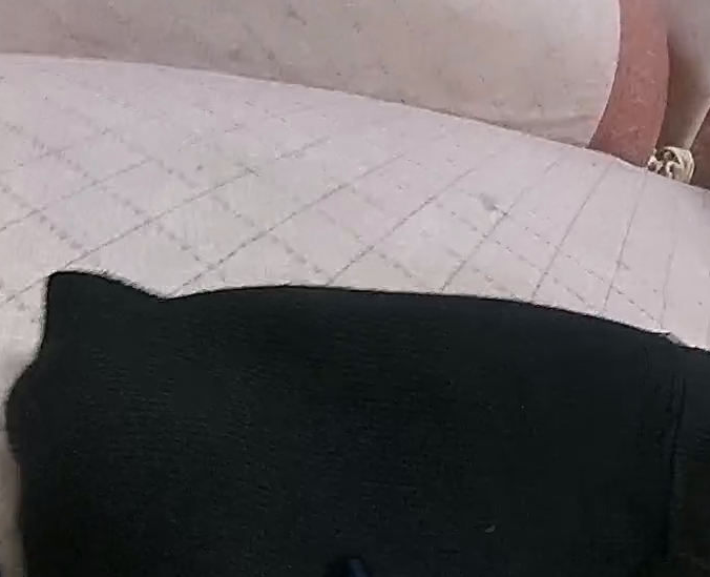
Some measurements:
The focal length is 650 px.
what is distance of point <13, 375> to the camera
From the viewpoint of this photo, point <13, 375> is 16.6 cm away.
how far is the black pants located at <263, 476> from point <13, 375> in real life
Point <13, 375> and the black pants located at <263, 476> sit about 10.1 cm from each other.
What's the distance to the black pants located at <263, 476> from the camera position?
From where the picture was taken, the black pants located at <263, 476> is about 10.7 cm away.
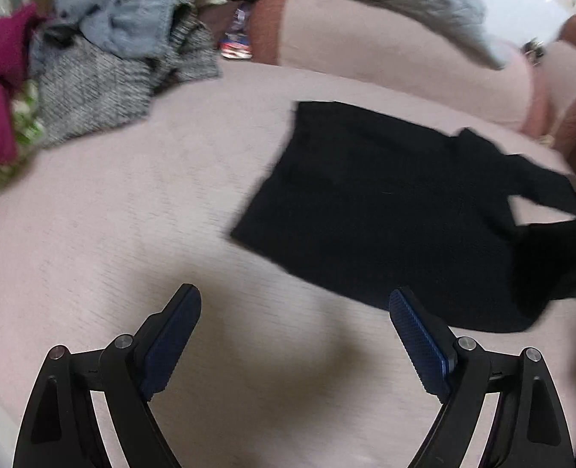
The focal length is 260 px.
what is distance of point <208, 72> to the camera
From the viewpoint of this photo, point <208, 72> is 40.3 cm away.
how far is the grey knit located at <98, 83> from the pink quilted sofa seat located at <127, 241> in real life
The pink quilted sofa seat located at <127, 241> and the grey knit located at <98, 83> sit about 27.9 cm from each other.
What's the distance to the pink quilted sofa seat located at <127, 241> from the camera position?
From where the picture was taken, the pink quilted sofa seat located at <127, 241> is about 17.9 cm away.
